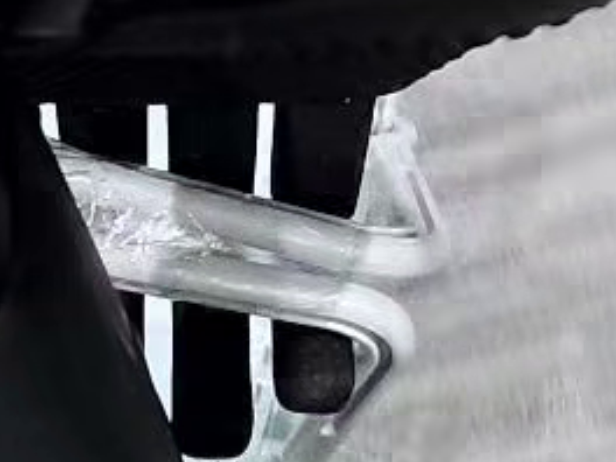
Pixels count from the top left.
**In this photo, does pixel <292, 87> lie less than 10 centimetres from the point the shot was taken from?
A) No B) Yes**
B

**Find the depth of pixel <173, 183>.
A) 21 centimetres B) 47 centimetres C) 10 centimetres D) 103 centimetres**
C

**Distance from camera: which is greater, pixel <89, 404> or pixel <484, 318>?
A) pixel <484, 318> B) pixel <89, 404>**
A

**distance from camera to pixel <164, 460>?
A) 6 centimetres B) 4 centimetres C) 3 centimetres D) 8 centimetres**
D

